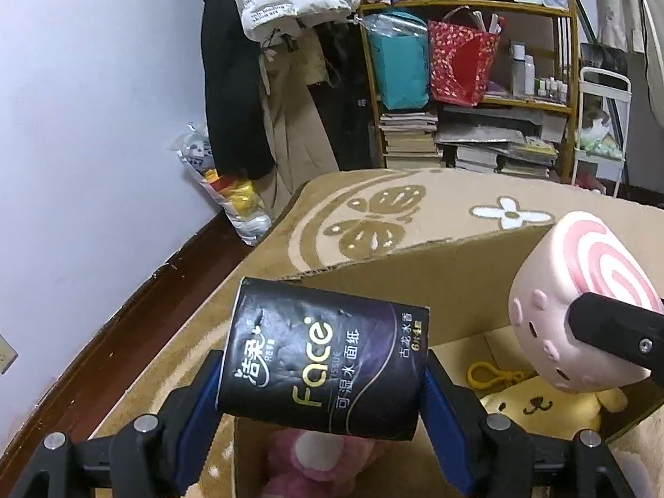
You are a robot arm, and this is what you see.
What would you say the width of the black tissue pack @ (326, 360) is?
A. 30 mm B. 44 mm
B
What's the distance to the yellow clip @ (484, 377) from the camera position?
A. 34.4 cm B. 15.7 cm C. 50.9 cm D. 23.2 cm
D
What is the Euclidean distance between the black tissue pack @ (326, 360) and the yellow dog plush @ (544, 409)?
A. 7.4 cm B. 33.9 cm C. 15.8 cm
C
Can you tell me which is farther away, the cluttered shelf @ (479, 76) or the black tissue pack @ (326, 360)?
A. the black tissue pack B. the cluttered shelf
B
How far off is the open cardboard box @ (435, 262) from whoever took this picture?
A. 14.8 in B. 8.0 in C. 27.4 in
B
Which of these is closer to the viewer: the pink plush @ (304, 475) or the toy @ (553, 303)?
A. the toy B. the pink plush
A
